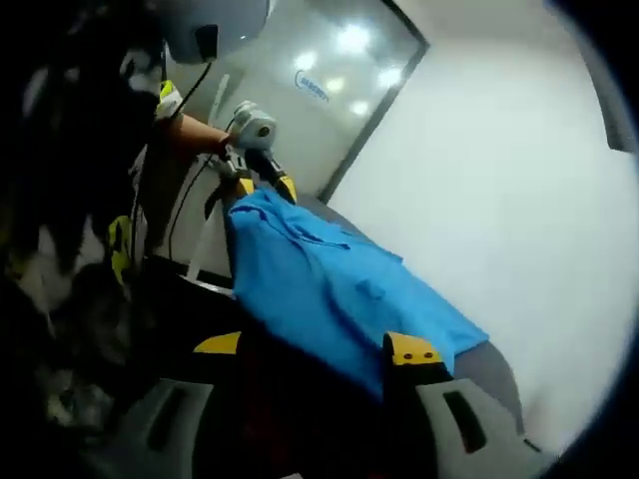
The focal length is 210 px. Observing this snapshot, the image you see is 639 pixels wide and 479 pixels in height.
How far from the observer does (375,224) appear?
98.1 cm

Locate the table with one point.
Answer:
[494,369]

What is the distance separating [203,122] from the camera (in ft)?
2.698

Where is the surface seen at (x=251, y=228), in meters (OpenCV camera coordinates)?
(-0.074, -0.012, 0.227)

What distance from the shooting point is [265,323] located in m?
0.126

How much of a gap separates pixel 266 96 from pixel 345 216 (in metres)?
0.781

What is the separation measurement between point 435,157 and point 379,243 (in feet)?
1.615

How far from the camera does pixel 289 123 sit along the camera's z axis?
1.008 m

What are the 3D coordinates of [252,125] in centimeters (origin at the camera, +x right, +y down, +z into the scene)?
(-11.3, -19.5, 31.2)

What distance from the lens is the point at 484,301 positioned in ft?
1.695

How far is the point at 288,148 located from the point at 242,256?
1049mm

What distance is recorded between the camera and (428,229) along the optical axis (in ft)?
2.511

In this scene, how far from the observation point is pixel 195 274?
3.510 feet

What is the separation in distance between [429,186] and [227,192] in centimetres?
81.1

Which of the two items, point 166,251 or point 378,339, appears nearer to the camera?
point 378,339

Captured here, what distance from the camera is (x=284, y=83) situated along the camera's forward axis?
0.871 metres

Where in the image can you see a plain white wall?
(500,180)

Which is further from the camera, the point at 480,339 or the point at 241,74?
the point at 241,74
